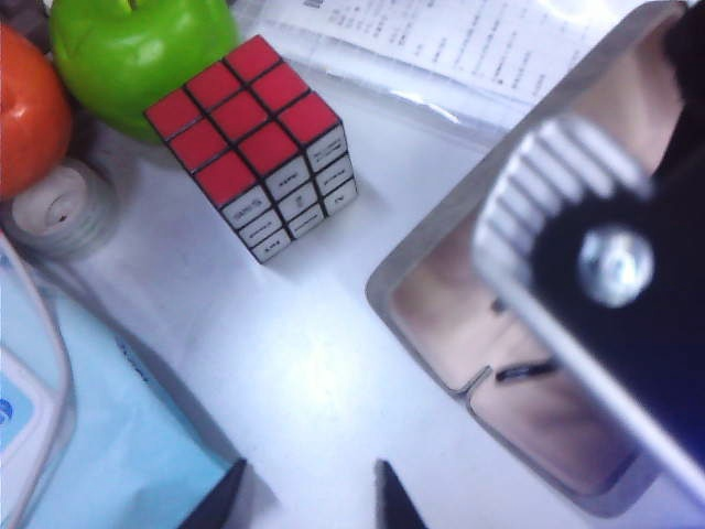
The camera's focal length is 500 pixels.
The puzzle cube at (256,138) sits 130 mm from the gripper's fingertips.
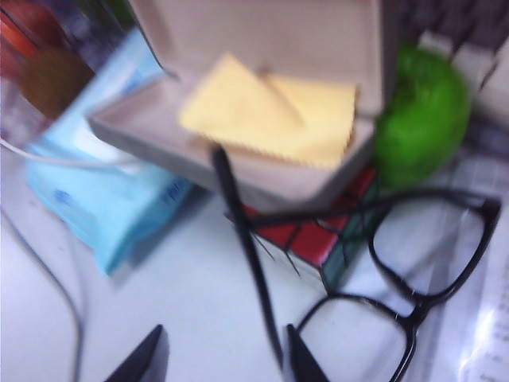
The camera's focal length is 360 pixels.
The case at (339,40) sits 123 mm from the gripper's fingertips.
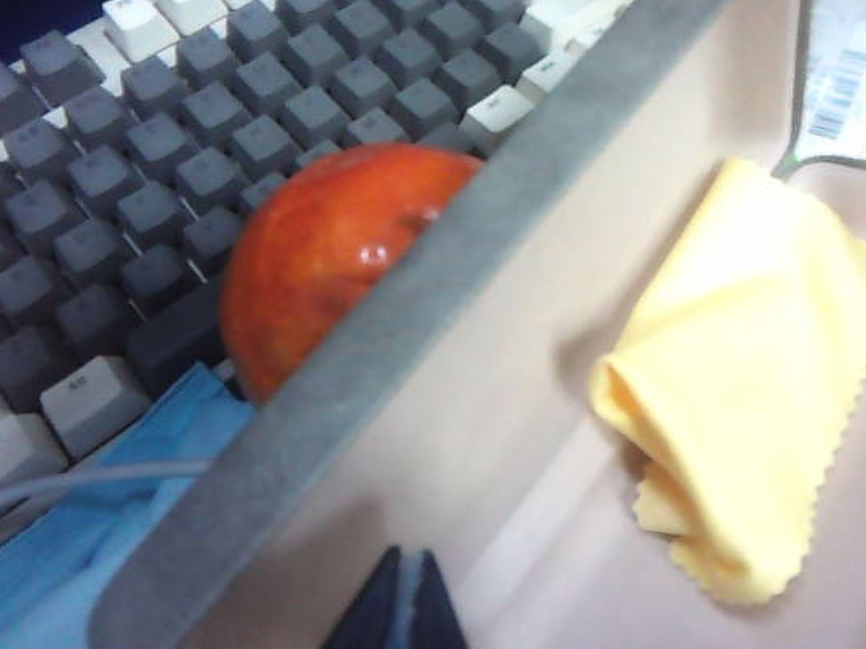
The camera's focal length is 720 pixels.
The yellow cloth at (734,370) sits 73 mm from the gripper's fingertips.
